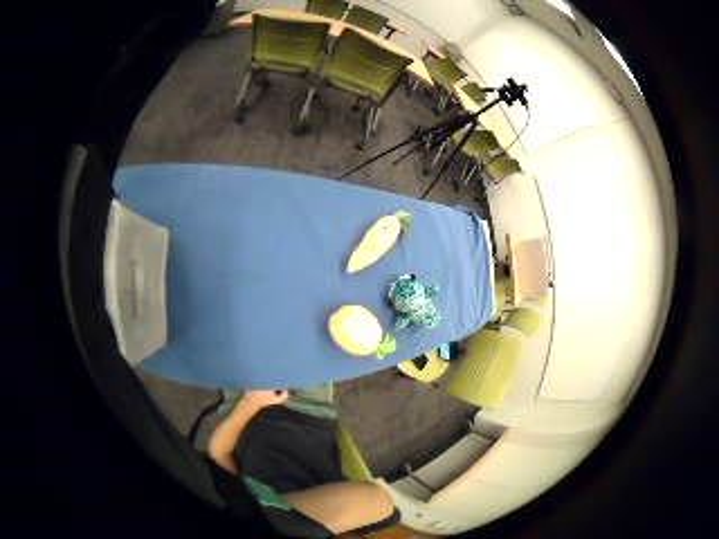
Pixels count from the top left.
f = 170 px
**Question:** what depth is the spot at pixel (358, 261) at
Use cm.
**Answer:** Maybe 35.0 cm.

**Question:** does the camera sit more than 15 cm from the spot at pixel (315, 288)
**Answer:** Yes.

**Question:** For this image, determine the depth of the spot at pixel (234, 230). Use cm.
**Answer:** Its depth is about 25.9 cm.

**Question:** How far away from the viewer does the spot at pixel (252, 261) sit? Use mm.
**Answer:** It's about 271 mm away.

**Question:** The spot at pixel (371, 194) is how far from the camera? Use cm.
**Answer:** I'd estimate 41.7 cm.

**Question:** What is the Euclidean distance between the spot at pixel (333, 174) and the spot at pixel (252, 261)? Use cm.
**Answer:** The distance is about 109.5 cm.

